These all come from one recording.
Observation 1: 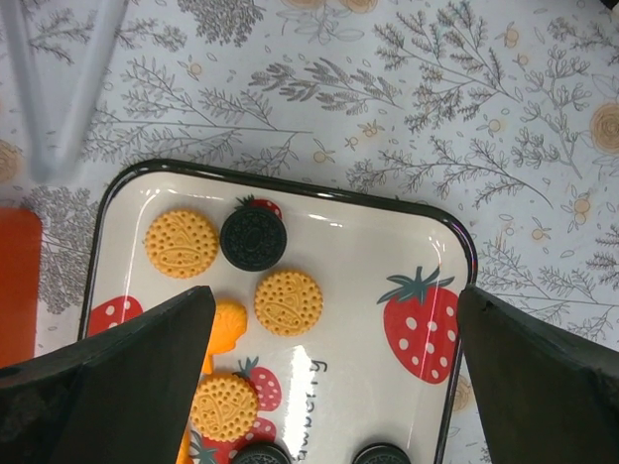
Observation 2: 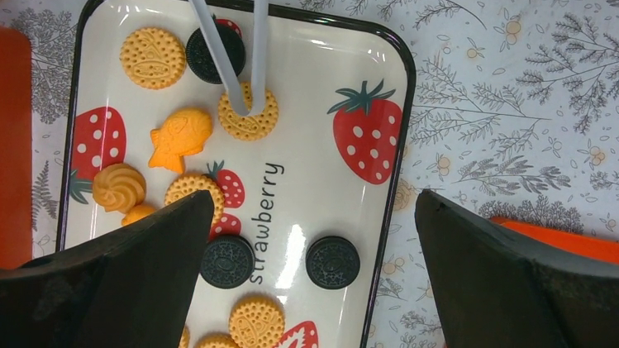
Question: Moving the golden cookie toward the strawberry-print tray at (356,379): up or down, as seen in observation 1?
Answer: down

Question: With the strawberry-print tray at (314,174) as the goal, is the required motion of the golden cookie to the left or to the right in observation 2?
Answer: right

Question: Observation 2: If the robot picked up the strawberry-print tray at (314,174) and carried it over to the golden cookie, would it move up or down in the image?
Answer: up

